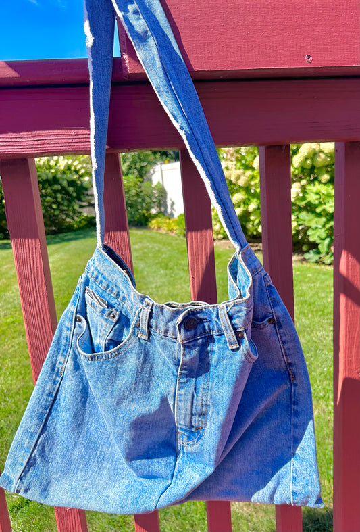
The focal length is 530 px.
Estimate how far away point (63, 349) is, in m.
0.651
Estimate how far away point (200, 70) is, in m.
0.609
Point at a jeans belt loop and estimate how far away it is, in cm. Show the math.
Pixel: (227, 328)
Opposite edges: (220, 305), (234, 349)
Size in pixels = sqrt((234 - 220)^2 + (349 - 305)^2) = 46 px
Actual size ≈ 5.2 cm
Distance = focal length * actual size / size in pixels = 530 * 5.2 / 46 = 59.9 cm
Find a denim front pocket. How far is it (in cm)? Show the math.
Pixel: (99, 318)
Opposite edges: (96, 291), (103, 350)
Size in pixels = sqrt((103 - 96)^2 + (350 - 291)^2) = 59 px
Actual size ≈ 7.2 cm
Distance = focal length * actual size / size in pixels = 530 * 7.2 / 59 = 64.7 cm
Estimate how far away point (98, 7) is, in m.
0.597
